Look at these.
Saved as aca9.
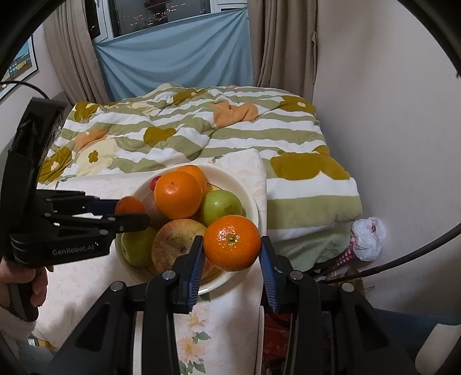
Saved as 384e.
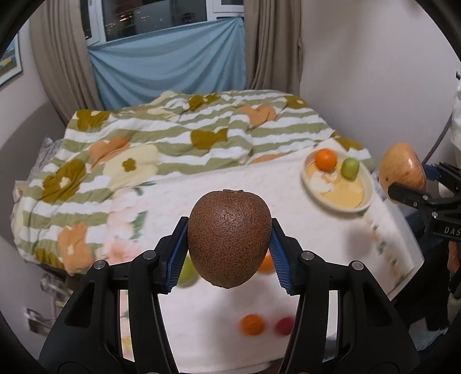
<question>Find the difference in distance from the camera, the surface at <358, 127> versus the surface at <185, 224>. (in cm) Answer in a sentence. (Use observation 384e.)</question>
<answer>The surface at <358, 127> is 70.5 cm farther back.</answer>
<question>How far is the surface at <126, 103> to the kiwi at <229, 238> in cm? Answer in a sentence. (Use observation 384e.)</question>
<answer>My estimate is 165.8 cm.</answer>
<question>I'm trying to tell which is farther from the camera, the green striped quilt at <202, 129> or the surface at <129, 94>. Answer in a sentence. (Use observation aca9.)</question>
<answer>The surface at <129, 94> is deeper.</answer>
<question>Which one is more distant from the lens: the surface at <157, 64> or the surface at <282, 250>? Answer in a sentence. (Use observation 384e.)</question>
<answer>I'd go with the surface at <157, 64>.</answer>
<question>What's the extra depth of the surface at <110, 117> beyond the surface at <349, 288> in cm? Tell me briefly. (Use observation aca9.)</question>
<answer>Roughly 67.8 cm.</answer>
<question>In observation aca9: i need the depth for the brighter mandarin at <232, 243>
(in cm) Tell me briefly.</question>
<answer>Somewhere near 10.1 cm.</answer>
